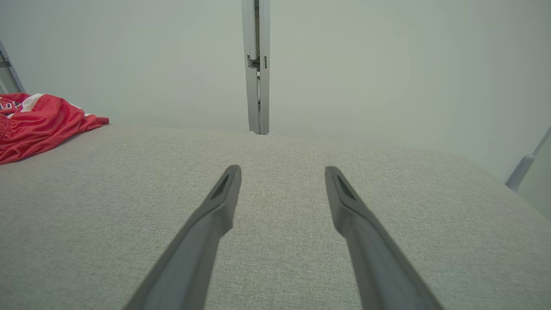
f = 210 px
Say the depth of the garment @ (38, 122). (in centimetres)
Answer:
Approximately 39 centimetres.
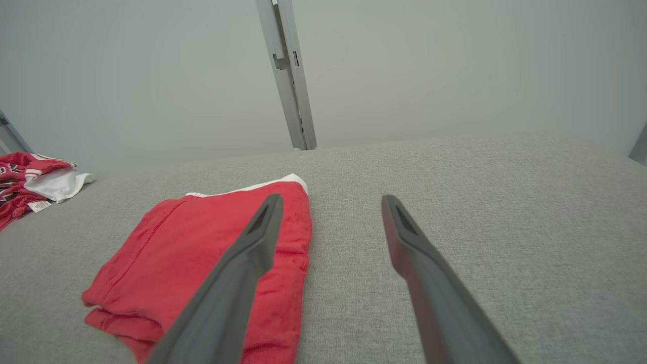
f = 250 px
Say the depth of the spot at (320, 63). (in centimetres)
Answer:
Approximately 63 centimetres.
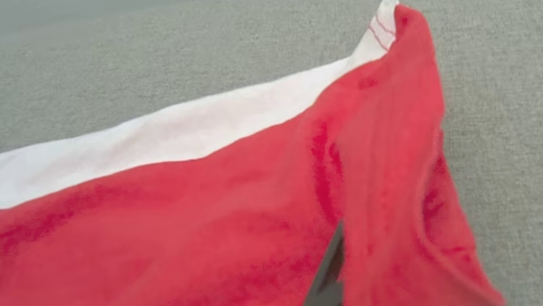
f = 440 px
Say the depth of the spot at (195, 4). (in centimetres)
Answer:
Approximately 32 centimetres.
